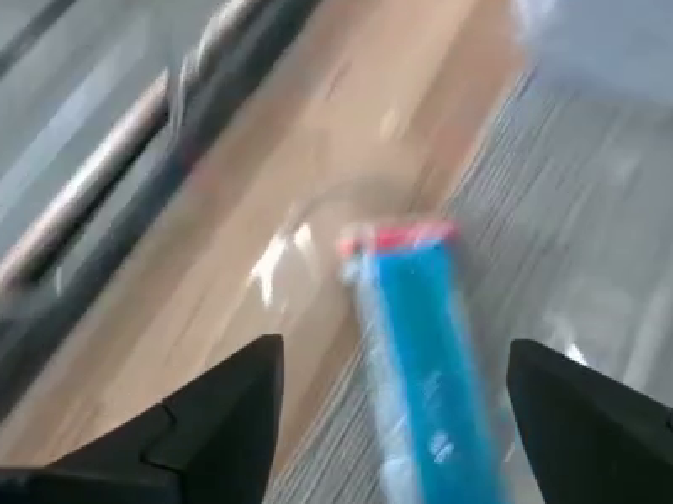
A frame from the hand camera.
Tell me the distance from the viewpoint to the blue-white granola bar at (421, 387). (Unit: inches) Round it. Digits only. 6
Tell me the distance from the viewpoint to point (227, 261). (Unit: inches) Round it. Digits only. 8
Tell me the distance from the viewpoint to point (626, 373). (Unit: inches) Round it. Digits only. 7
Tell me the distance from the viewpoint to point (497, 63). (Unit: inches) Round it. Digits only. 9
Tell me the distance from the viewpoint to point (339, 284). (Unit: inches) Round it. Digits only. 8
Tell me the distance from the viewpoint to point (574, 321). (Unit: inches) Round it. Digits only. 7
